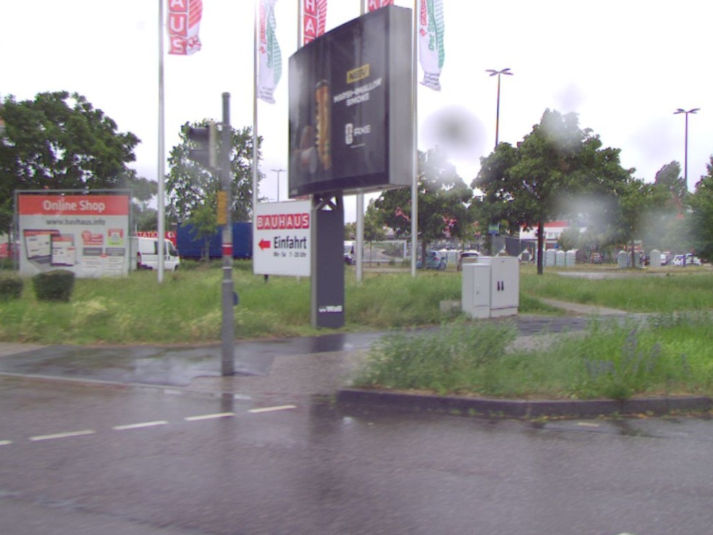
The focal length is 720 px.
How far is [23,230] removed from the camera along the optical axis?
22.6 m

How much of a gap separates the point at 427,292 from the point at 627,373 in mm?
10012

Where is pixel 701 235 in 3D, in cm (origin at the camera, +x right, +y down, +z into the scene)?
(1247, -113, 2642)

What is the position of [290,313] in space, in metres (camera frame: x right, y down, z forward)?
(-1.32, 0.88, 14.28)

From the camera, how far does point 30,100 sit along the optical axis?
3211 centimetres

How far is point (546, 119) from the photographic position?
2978cm

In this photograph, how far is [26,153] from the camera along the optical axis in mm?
30194

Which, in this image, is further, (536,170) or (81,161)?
(81,161)

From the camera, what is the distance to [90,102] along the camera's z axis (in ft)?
111

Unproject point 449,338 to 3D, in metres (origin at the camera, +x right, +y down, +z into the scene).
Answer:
(1.09, 0.80, 8.52)

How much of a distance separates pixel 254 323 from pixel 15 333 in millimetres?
3875

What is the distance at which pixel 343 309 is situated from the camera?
13796mm

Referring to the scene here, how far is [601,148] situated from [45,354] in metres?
24.7

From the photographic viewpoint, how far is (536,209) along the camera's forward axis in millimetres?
29086

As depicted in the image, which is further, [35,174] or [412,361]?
[35,174]

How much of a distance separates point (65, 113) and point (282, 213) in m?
17.9

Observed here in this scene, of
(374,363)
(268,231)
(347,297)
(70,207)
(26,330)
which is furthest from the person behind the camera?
(70,207)

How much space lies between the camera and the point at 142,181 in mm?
33724

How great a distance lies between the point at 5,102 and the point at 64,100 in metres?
3.24

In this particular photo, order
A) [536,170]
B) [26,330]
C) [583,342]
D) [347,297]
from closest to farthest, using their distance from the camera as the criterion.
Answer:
[583,342] → [26,330] → [347,297] → [536,170]

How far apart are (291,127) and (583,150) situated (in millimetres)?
17505

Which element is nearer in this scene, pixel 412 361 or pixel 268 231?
pixel 412 361

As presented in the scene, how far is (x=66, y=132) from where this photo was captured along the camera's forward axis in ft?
101
